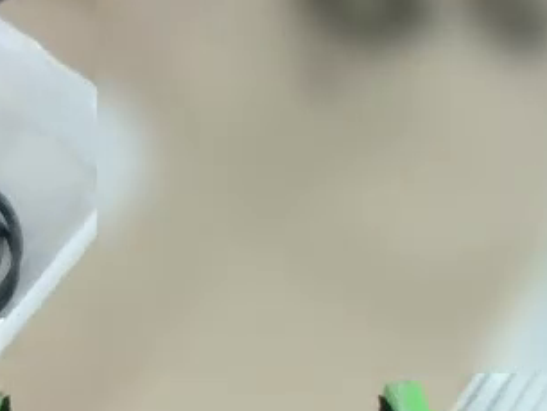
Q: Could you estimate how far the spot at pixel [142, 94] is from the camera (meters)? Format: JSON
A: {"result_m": 0.608}
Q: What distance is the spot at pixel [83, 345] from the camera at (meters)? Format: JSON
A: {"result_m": 0.518}
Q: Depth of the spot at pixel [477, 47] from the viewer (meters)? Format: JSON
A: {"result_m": 0.754}
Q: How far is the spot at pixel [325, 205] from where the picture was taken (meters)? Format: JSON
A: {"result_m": 0.623}
